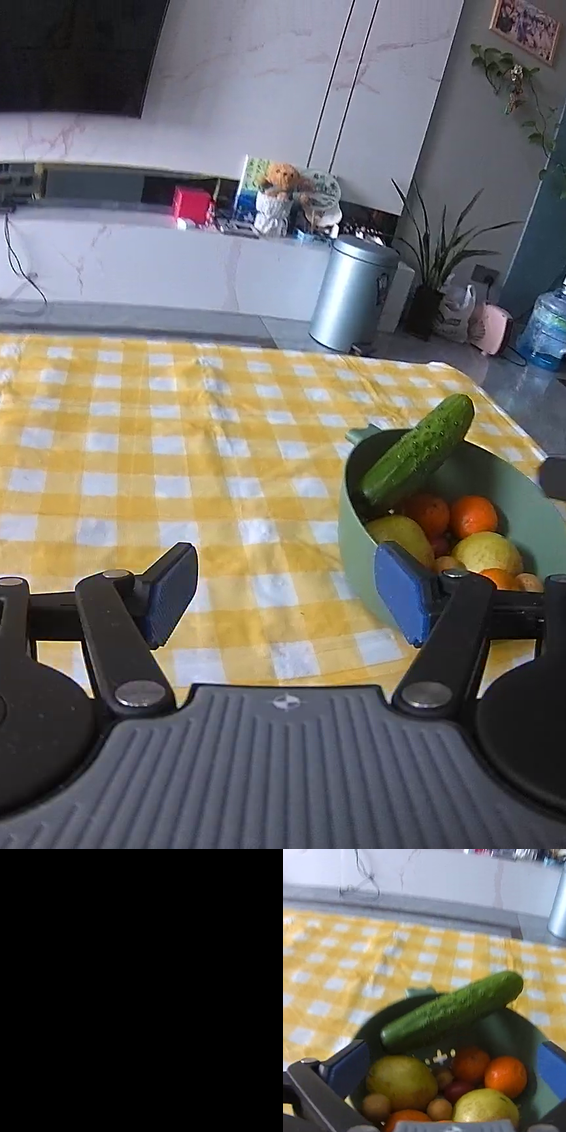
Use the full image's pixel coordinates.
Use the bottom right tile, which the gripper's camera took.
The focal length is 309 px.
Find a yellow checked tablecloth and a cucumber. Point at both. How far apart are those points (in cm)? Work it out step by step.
Yellow checked tablecloth: at (294, 962), depth ≈ 47.2 cm
Cucumber: at (453, 1011), depth ≈ 28.5 cm
Difference in the image plane ≈ 27.4 cm
Depth difference = 47.2 - 28.5 = 18.7 cm
Straight-line distance = √(difference in the image plane² + depth difference²) = √(27.4² + 18.7²) = 33.2 cm
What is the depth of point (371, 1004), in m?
0.42
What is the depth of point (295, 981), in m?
0.43
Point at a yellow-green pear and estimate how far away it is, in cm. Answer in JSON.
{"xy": [401, 1083], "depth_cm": 25.7}
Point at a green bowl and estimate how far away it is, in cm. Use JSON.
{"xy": [524, 1023], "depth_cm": 31.7}
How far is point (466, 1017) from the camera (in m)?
0.29
